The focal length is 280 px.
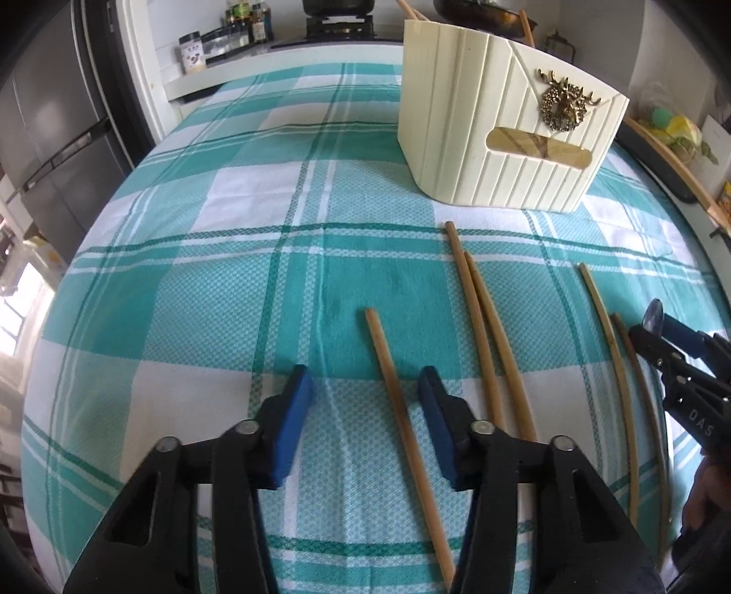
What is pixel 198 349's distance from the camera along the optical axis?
131 mm

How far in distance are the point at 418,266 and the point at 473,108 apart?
0.10 metres

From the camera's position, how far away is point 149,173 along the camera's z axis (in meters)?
0.24

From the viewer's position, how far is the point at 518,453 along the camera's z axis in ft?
0.20

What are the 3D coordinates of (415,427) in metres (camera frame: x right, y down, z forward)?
(0.023, 0.054, 0.113)

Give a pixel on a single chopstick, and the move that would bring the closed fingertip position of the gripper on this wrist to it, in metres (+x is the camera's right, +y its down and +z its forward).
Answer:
(402,411), offset (0.017, 0.013, -0.015)

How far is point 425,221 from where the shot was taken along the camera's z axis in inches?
7.03

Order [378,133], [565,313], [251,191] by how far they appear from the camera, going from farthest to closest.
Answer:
[378,133] > [251,191] > [565,313]

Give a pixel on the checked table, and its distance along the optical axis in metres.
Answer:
(183, 274), 0.156 metres

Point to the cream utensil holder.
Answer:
(498, 137)

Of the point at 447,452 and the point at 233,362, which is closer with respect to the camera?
the point at 447,452

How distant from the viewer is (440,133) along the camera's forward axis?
0.15 meters

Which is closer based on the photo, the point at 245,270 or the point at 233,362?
the point at 233,362

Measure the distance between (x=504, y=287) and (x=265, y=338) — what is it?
135 millimetres

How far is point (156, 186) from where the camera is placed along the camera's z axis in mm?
218

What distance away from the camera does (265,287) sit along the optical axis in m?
0.15

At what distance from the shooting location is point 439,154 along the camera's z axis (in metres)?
0.16

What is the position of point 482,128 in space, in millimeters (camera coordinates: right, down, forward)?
(71, -103, 133)

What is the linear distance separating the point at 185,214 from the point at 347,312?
163 millimetres

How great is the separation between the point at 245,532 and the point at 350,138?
11.31 inches
